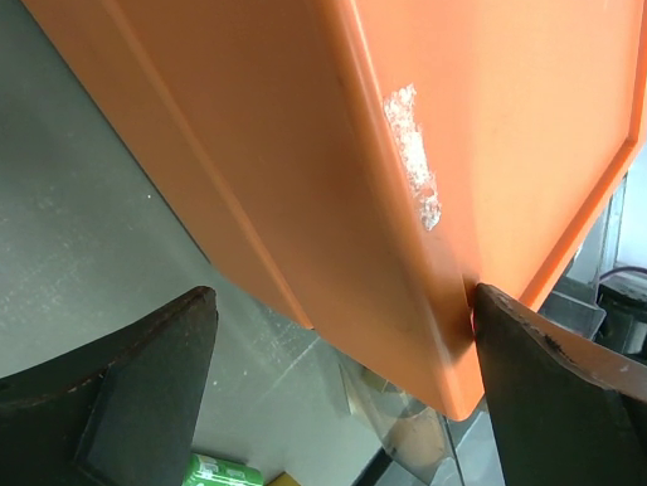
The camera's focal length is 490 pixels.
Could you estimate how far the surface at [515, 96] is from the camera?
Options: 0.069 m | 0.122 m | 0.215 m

0.122 m

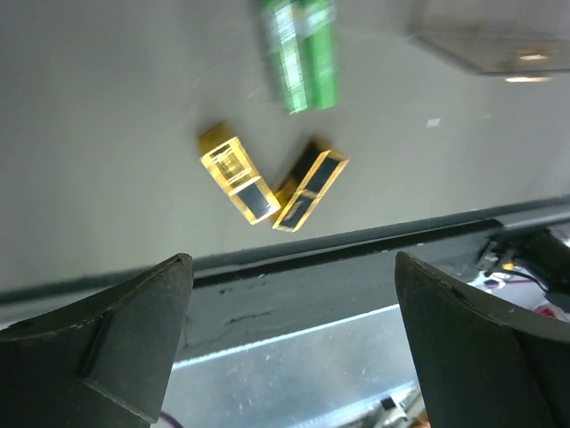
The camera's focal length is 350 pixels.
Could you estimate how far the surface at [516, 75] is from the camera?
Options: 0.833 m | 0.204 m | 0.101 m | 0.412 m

0.204 m

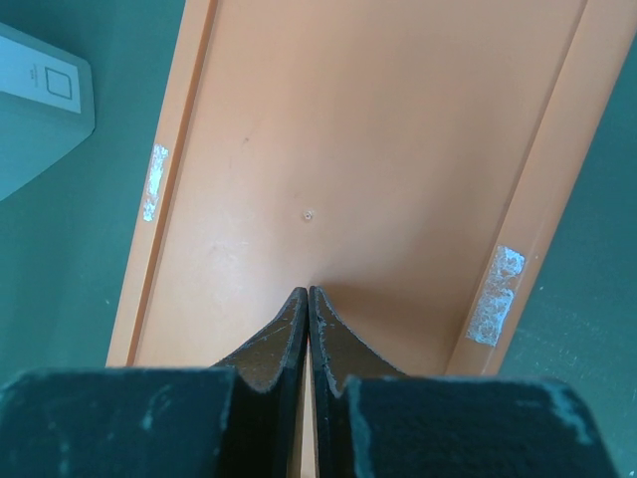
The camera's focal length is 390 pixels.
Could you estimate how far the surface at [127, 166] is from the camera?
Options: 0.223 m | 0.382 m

0.382 m

